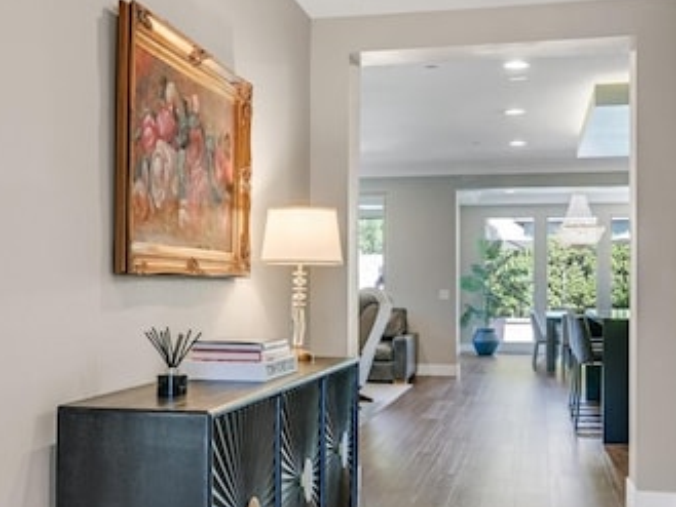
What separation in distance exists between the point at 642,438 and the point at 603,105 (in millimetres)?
3473

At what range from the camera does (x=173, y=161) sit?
261 centimetres

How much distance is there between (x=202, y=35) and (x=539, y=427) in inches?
184

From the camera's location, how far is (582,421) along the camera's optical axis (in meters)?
6.82

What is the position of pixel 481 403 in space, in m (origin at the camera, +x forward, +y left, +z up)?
(7.95, -1.42, -1.48)

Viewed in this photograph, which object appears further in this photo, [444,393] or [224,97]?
[444,393]

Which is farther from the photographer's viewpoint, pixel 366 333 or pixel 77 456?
pixel 366 333

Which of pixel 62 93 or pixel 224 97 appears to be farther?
pixel 224 97

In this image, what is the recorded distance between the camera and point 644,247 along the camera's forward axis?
4034 mm

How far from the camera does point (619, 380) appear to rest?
19.2 feet

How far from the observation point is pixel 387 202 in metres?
11.1

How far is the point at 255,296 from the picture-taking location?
353cm

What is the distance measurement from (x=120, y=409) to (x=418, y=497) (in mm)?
2768

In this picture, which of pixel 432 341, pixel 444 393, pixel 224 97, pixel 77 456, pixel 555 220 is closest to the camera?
pixel 77 456

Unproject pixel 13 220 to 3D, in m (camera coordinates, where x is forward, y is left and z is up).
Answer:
(1.89, 0.75, 0.07)

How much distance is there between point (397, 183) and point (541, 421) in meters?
4.94

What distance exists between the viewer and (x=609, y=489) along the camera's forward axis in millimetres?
4528

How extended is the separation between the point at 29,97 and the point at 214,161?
3.39 feet

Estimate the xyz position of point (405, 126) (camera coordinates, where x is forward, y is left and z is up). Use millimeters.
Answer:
(8053, -671, 1250)

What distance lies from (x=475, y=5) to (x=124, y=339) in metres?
2.73

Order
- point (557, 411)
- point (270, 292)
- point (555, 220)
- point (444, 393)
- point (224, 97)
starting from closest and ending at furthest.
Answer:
point (224, 97) < point (270, 292) < point (557, 411) < point (444, 393) < point (555, 220)

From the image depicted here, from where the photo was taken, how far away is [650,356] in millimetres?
4001

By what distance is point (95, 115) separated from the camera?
225 cm
